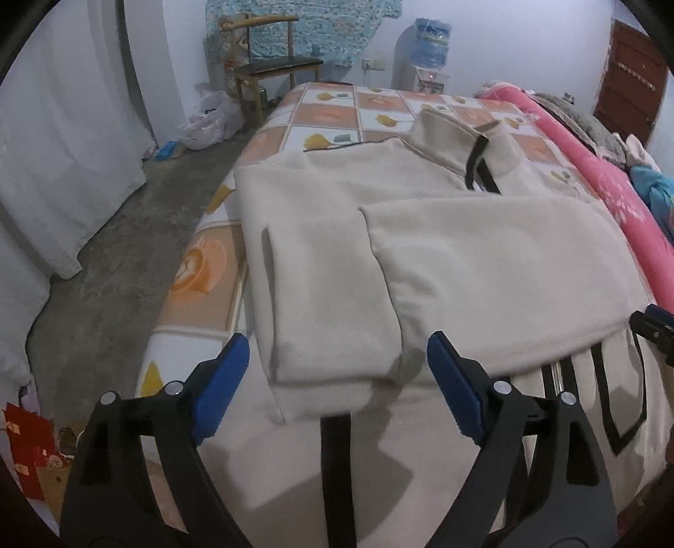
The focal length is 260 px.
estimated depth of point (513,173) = 25.1 cm
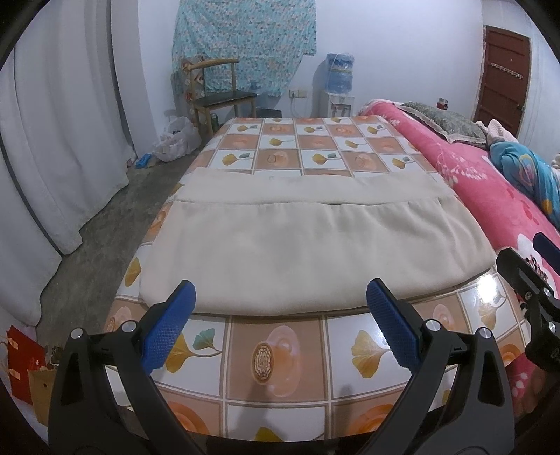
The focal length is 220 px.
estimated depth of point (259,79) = 169.9 cm
